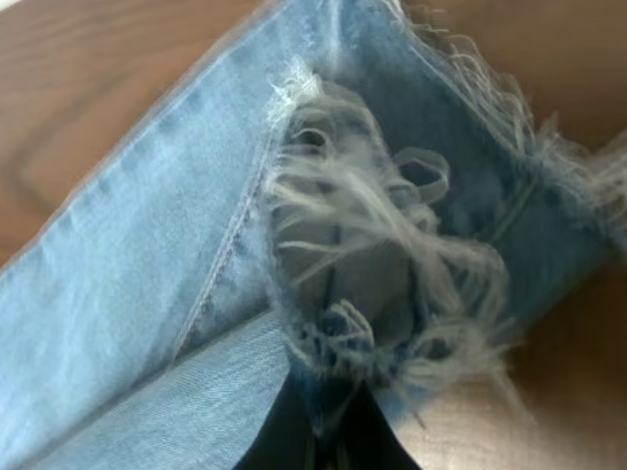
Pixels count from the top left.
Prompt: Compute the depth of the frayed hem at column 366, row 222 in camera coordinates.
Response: 127 mm.

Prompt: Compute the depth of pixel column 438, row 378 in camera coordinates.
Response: 116 mm.

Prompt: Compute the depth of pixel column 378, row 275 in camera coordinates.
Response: 125 mm.

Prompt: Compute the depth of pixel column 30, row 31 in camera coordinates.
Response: 234 mm.

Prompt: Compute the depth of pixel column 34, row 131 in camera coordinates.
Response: 223 mm.

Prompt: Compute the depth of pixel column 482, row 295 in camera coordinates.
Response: 112 mm.

